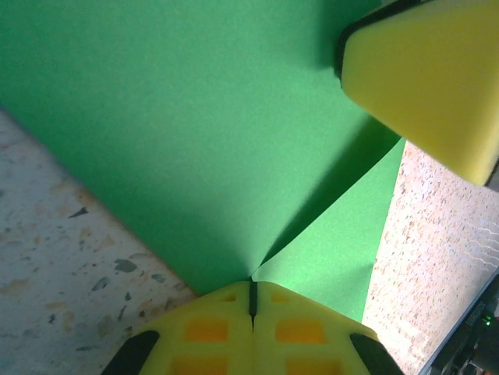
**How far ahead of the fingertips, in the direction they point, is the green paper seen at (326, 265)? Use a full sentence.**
Along the tool axis, the green paper seen at (326, 265) sits beyond the tool tip by 2.2 cm.

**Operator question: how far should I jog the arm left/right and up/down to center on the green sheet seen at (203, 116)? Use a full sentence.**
In the plane normal to the approach direction, the tool must move to align with the green sheet seen at (203, 116) by 1.1 cm left and 5.6 cm up.

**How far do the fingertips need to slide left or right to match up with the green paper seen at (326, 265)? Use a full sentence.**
The lateral move that lines the hand up with the green paper seen at (326, 265) is 2.7 cm right.

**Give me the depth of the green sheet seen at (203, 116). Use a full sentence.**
Along the camera's viewing axis, the green sheet seen at (203, 116) is 6.7 cm out.

